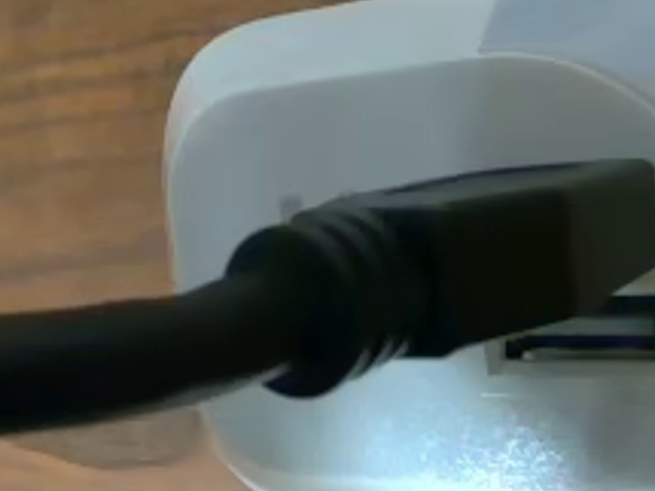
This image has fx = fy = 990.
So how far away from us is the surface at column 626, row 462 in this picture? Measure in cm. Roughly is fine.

approx. 8 cm

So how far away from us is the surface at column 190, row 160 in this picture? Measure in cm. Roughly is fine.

approx. 10 cm

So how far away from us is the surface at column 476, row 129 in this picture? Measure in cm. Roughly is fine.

approx. 8 cm

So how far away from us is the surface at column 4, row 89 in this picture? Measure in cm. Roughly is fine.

approx. 18 cm

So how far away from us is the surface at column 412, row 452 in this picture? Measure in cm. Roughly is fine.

approx. 9 cm

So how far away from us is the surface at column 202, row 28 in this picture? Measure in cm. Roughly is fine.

approx. 16 cm

